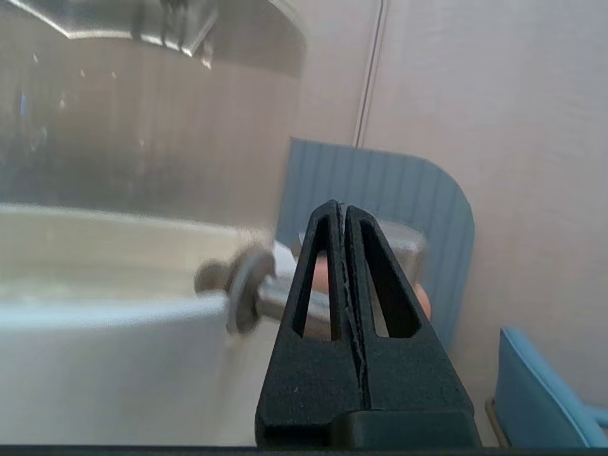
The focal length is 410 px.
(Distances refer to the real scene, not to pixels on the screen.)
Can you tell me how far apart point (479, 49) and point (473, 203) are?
0.345 meters

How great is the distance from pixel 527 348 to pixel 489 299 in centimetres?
24.2

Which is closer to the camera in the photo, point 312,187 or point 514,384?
point 514,384

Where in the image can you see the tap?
(255, 298)

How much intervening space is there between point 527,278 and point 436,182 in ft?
1.001

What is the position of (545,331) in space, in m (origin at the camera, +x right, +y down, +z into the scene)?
(0.561, 0.241, 0.956)

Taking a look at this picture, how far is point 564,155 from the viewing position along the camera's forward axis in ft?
2.967

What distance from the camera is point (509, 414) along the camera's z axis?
31.20 inches

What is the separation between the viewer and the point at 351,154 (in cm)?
102.2

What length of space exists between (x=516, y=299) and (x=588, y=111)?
437 mm

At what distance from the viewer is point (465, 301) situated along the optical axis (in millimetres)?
1003

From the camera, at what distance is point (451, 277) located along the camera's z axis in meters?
0.997

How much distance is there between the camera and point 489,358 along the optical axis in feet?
3.301

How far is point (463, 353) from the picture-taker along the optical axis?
40.23 inches

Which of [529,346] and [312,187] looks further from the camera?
[312,187]

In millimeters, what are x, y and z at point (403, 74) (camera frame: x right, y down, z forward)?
(234, -363, 984)

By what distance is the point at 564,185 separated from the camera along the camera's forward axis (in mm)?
910
